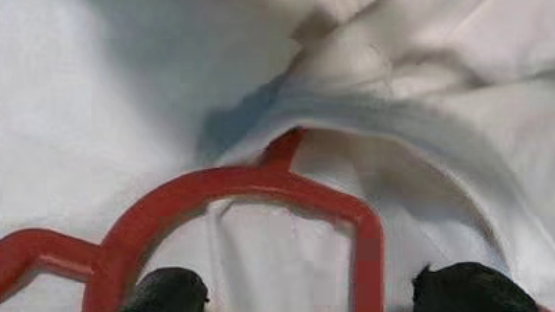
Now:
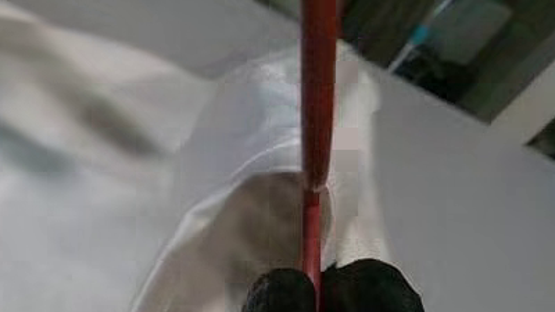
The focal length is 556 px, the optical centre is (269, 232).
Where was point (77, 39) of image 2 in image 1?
out of view
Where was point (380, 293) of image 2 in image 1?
on the gripper
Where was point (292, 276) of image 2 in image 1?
on the gripper
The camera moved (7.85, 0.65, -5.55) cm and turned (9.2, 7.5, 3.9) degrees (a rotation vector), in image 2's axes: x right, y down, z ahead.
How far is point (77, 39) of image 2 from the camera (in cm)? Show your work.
Match in image 1: out of view, so can't triangulate
Depth by eye ≈ 28.0 cm
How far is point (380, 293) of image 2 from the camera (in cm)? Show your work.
Match in image 1: it moves with the camera, so can't triangulate
Depth by eye ≈ 8.2 cm
